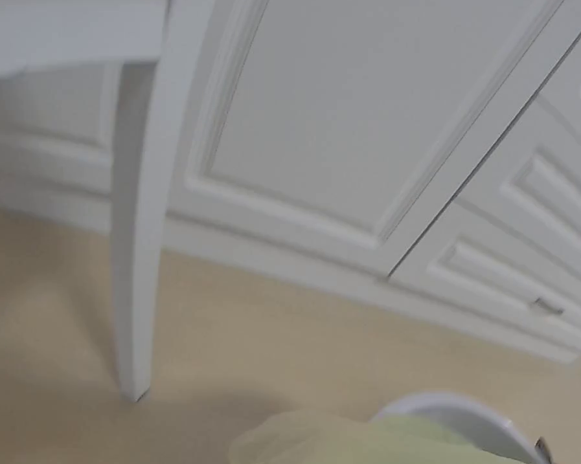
how far away is the spot at pixel (186, 106) from the spot at pixel (574, 187)
[1] 178.6 cm
[2] 56.3 cm
[3] 100.2 cm
[2] 56.3 cm
Which of the two, the spot at pixel (388, 331) or the spot at pixel (186, 106), is further from the camera?
[1] the spot at pixel (388, 331)
[2] the spot at pixel (186, 106)
[1] the spot at pixel (388, 331)
Going by depth from the camera, is the spot at pixel (447, 269) the nearer one relative to the spot at pixel (97, 100)?
[1] Yes
[2] No
[2] No
What's the camera's distance to the spot at pixel (574, 187)?
[1] 67.1 cm
[2] 159.8 cm
[3] 103.5 cm
[4] 43.5 cm
[4] 43.5 cm
